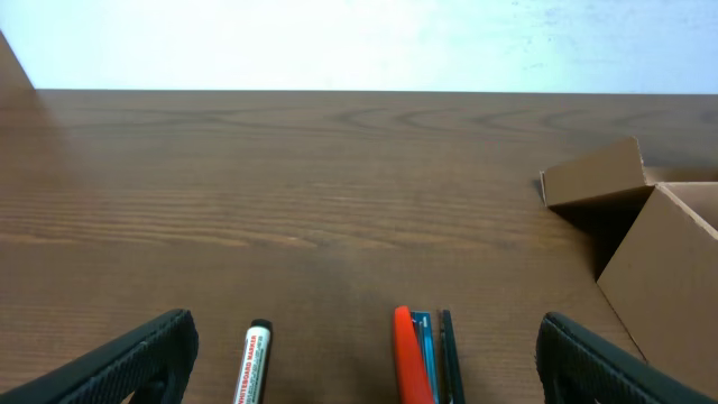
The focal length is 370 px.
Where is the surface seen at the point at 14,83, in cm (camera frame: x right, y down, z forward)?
(-56.2, -19.3, 58.3)

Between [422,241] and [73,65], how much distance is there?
624 mm

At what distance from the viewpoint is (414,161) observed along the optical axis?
43.6cm

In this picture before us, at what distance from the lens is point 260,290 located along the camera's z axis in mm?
291

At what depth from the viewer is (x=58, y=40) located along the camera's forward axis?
55.1 centimetres

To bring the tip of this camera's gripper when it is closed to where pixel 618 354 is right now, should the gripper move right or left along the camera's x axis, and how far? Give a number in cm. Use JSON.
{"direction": "right", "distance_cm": 5.1}

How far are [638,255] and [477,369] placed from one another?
136 mm

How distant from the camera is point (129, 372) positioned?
7.3cm

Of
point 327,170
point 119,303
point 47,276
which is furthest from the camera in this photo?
point 327,170

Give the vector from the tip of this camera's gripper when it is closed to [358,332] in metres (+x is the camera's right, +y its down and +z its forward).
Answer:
(-0.002, 0.060, 0.168)

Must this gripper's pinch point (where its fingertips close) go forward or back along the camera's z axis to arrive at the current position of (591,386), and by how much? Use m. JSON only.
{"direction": "back", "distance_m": 0.022}

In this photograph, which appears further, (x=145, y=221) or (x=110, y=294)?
(x=145, y=221)

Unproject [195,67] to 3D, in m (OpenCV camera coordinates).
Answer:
(-0.263, -0.214, 0.572)

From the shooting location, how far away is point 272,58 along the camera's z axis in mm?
559

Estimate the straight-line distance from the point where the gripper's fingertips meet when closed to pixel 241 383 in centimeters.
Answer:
16.5

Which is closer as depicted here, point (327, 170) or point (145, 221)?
point (145, 221)

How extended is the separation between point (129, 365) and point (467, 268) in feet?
0.90

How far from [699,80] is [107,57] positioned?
93.3 cm

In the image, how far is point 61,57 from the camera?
1.861ft

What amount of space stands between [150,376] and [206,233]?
27.9 centimetres

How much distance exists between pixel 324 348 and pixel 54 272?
0.24m

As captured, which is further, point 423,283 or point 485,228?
point 485,228

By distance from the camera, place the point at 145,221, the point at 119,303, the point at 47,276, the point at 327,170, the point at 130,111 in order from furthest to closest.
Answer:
1. the point at 130,111
2. the point at 327,170
3. the point at 145,221
4. the point at 47,276
5. the point at 119,303

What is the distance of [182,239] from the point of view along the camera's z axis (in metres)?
0.34

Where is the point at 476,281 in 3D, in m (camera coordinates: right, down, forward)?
(0.093, 0.064, 0.298)

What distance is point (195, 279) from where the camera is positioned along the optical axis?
0.30 meters

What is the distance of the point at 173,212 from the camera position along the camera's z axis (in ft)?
1.20
